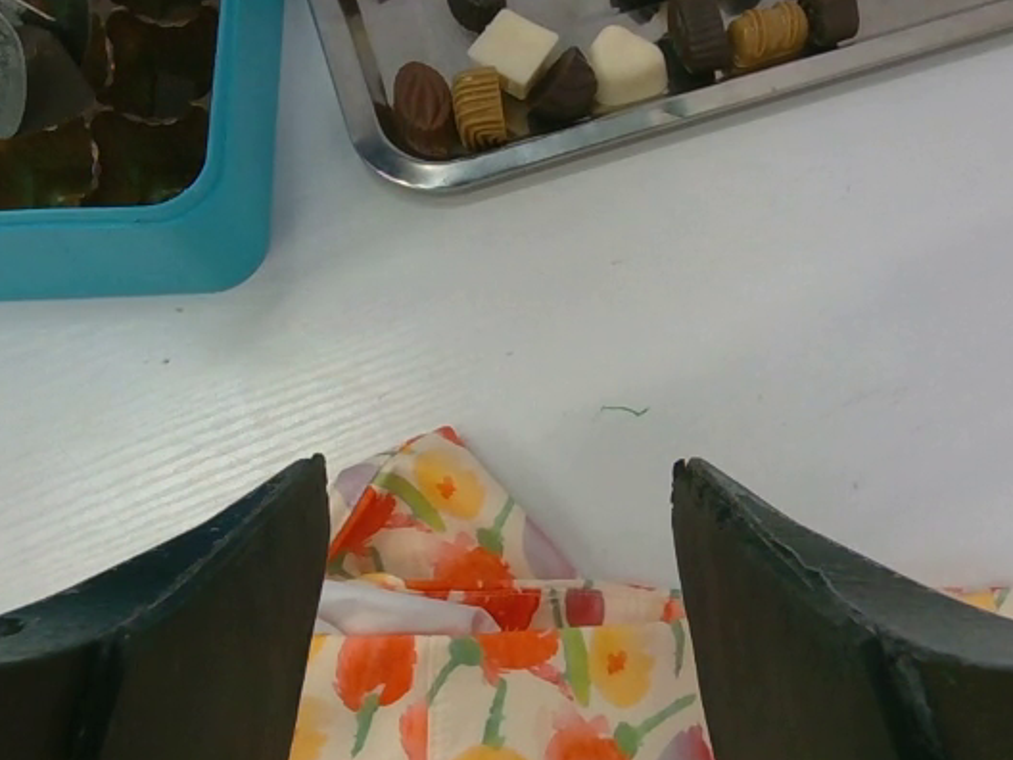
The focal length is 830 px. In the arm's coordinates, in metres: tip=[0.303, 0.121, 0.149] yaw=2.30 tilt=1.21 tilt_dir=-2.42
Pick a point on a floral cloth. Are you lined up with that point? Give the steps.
Floral cloth: pixel (507, 724)
Spot straight below the gripper: (498, 558)
Offset right in the image: about 0.003 m
Offset up in the image: about -0.049 m
Image right, in the arm's axes = (cos(yaw), sin(yaw)) = (cos(2.30), sin(2.30)) = (-0.666, 0.746)
Image up, in the arm's axes = (-sin(yaw), cos(yaw)) = (-0.746, -0.666)
Move = offset right * image right + offset up * image up = 0.003 * (-0.666, 0.746) + (-0.049) * (-0.746, -0.666) = (0.035, 0.035) m
New position = tip + move = (0.303, 0.121) + (0.035, 0.035) = (0.338, 0.156) m
Length of the move = sqrt(0.035^2 + 0.035^2) = 0.049 m
Lined up (within 0.02 m)? 0.049 >= 0.02, so no
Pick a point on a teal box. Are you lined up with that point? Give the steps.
Teal box: pixel (185, 244)
Spot straight below the gripper: (498, 558)
Offset right in the image: about -0.106 m
Offset up in the image: about 0.103 m
Image right, in the arm's axes = (cos(yaw), sin(yaw)) = (cos(2.30), sin(2.30)) = (-0.666, 0.746)
Image up, in the arm's axes = (-sin(yaw), cos(yaw)) = (-0.746, -0.666)
Move = offset right * image right + offset up * image up = -0.106 * (-0.666, 0.746) + 0.103 * (-0.746, -0.666) = (-0.006, -0.148) m
New position = tip + move = (0.303, 0.121) + (-0.006, -0.148) = (0.297, -0.027) m
Length of the move = sqrt((-0.006)^2 + (-0.148)^2) = 0.148 m
Lined up (within 0.02 m)? 0.148 >= 0.02, so no
